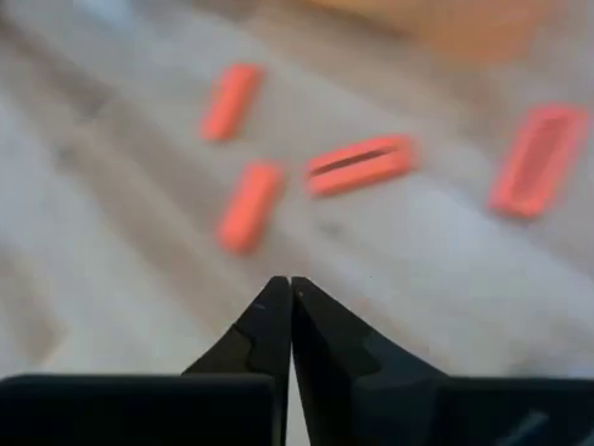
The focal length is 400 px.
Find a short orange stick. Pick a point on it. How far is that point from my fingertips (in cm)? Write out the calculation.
Where the fingertips would meet: at (290, 292), depth ≈ 10.9 cm
Short orange stick: at (241, 227), depth ≈ 25.0 cm
Forward = object depth - fingertip depth = 25.0 - 10.9 = 14.1 cm
Right of the fingertips ≈ -1.6 cm
Down from the fingertips ≈ -1.6 cm
Total distance = sqrt(forward^2 + right^2 + down^2) = sqrt(14.1^2 + (-1.6)^2 + (-1.6)^2) = 14.3 cm
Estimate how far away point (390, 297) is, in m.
0.213
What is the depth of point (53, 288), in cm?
32.8
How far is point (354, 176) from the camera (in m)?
0.225
